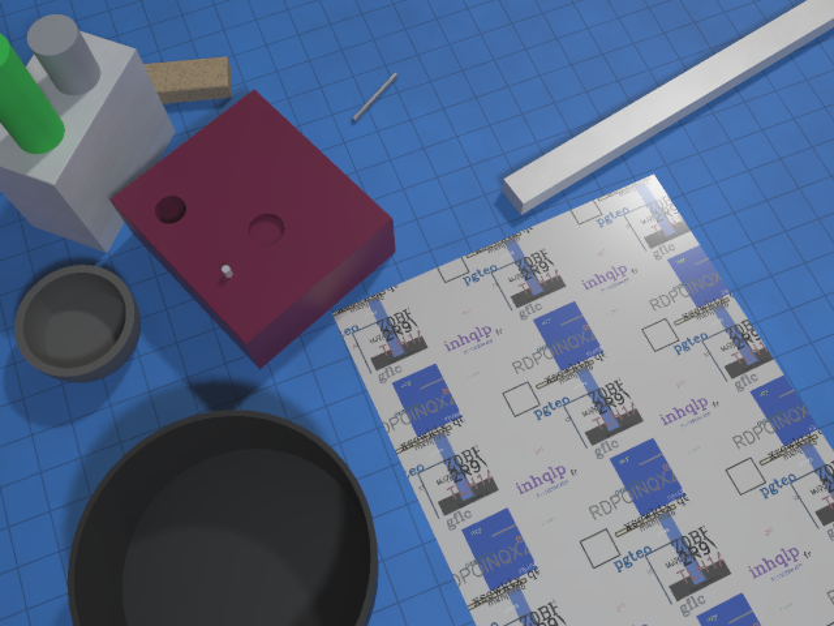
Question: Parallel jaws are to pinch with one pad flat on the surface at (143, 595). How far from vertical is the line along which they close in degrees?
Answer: 0

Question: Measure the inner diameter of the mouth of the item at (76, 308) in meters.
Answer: 0.055

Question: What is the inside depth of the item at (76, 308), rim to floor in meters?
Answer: 0.021

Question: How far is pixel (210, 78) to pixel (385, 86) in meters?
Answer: 0.108

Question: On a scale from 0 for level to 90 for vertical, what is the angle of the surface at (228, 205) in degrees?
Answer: 0

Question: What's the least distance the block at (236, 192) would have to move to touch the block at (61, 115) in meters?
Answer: 0.008

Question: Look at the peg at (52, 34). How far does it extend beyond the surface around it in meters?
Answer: 0.033

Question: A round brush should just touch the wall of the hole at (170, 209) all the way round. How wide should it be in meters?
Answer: 0.017

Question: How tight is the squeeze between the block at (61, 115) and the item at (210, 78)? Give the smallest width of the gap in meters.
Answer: 0.008

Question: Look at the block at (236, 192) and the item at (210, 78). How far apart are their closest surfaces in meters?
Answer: 0.033

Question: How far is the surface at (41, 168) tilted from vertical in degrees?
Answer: 90

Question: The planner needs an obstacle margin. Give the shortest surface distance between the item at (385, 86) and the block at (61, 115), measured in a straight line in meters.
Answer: 0.109

